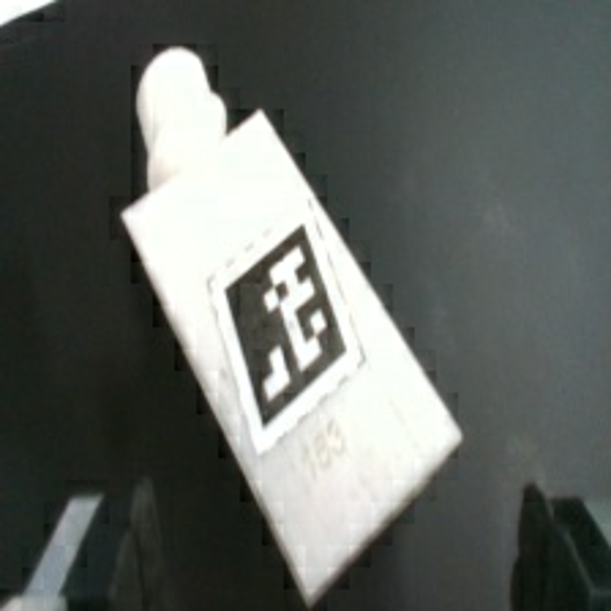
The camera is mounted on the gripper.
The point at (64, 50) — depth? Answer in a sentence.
It's roughly 0.155 metres from the lens.
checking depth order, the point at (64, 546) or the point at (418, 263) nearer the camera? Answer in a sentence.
The closer one is the point at (64, 546).
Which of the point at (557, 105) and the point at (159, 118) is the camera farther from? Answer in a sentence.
The more distant is the point at (557, 105).
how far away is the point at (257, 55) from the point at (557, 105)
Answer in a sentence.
It comes to 0.106 metres.
